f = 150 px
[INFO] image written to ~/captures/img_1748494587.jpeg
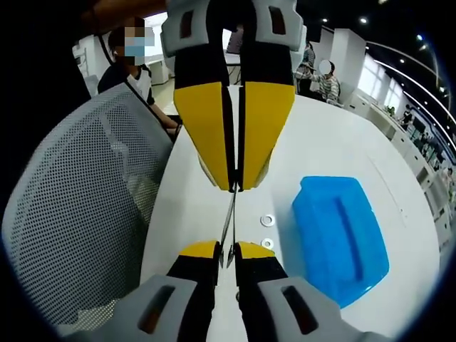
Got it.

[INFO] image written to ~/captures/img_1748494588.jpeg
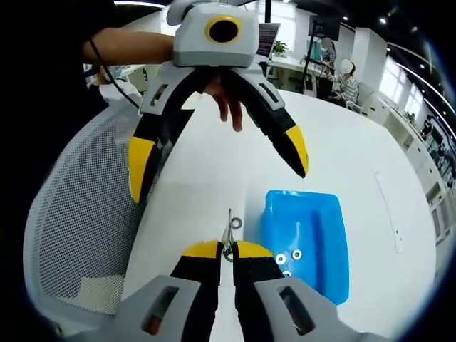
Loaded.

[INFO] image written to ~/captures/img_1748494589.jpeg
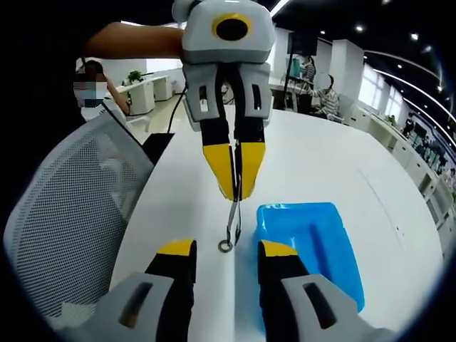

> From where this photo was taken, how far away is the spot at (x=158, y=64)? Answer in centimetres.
319.0
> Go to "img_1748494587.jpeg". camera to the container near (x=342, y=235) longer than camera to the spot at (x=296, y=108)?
No
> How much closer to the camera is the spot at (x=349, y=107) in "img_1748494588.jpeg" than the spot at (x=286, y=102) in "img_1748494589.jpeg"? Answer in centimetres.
67.9
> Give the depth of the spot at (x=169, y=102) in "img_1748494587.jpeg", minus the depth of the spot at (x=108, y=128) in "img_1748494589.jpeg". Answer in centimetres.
203.6
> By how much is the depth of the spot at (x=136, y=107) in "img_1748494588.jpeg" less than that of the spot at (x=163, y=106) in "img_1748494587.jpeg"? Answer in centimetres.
190.9
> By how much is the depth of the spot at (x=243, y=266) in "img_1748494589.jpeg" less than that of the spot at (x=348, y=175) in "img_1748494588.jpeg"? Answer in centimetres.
12.3
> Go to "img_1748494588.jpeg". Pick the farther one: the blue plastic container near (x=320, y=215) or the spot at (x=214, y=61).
blue plastic container near (x=320, y=215)
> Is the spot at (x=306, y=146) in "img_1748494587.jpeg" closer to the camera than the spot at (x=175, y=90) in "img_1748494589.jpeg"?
Yes
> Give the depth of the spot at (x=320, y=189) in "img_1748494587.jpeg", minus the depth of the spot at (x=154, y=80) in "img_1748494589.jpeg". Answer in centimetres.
-274.7
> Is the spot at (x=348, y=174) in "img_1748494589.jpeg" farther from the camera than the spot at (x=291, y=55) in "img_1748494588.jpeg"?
No
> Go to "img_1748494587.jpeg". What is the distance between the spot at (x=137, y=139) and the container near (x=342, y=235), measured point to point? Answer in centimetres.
35.6
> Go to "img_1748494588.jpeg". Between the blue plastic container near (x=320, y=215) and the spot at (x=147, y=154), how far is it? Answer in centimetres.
26.1
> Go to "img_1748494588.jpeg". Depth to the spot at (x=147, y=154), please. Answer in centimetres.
9.7
